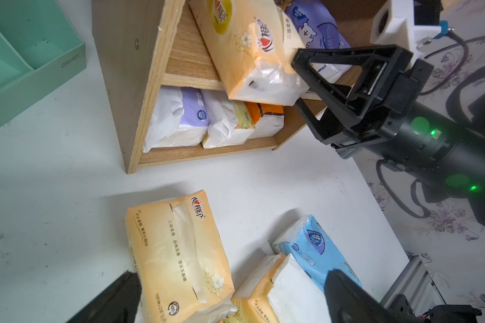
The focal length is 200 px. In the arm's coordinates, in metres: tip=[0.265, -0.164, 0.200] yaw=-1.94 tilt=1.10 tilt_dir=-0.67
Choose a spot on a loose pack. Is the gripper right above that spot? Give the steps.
Loose pack: pixel (175, 253)
Where the gripper would land: (162, 289)
Error right in the picture ~ 0.008 m
Error up in the picture ~ 0.032 m
Picture right, in the arm's axes = (cos(yaw), sin(yaw)) = (cos(-1.94), sin(-1.94)) = (-0.361, -0.933)
Picture up, in the arm's axes = (-sin(yaw), cos(yaw)) = (0.933, -0.361)
Move = error right * picture right + error up * picture up = 0.008 * (-0.361, -0.933) + 0.032 * (0.933, -0.361) = (0.027, -0.019) m
Target = tip + move = (0.265, -0.164) + (0.027, -0.019) = (0.292, -0.183) m
Distance to move = sqrt(0.027**2 + (-0.019)**2) = 0.033 m
Lined up (within 0.02 m)? 0.033 >= 0.02, so no
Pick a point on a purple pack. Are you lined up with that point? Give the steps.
Purple pack: pixel (315, 23)
Where the gripper would land: (162, 289)
Error right in the picture ~ 0.109 m
Error up in the picture ~ 0.293 m
Picture right, in the arm's axes = (cos(yaw), sin(yaw)) = (cos(-1.94), sin(-1.94)) = (-0.361, -0.933)
Picture up, in the arm's axes = (-sin(yaw), cos(yaw)) = (0.933, -0.361)
Move = error right * picture right + error up * picture up = 0.109 * (-0.361, -0.933) + 0.293 * (0.933, -0.361) = (0.234, -0.207) m
Target = tip + move = (0.265, -0.164) + (0.234, -0.207) = (0.499, -0.371) m
Distance to move = sqrt(0.234**2 + (-0.207)**2) = 0.312 m
Lined up (within 0.02 m)? 0.312 >= 0.02, so no
